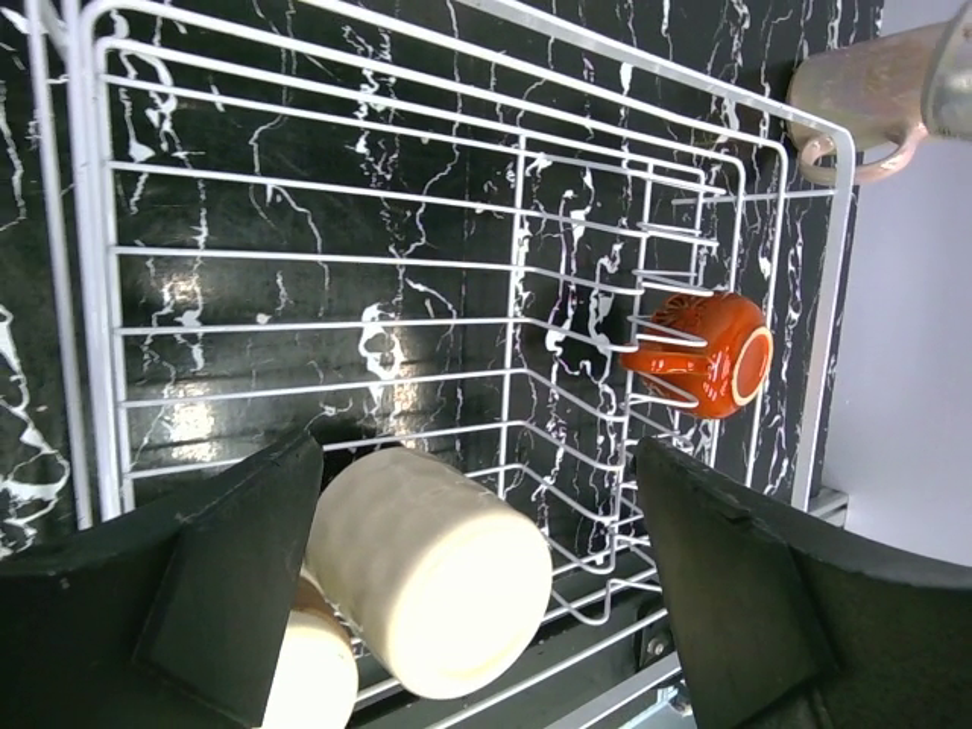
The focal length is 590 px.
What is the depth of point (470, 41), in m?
0.317
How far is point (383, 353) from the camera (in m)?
0.316
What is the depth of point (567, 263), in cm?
38.6
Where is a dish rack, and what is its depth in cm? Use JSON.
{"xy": [602, 204], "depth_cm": 39.7}
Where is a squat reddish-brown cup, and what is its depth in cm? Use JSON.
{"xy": [723, 372], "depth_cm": 34.8}
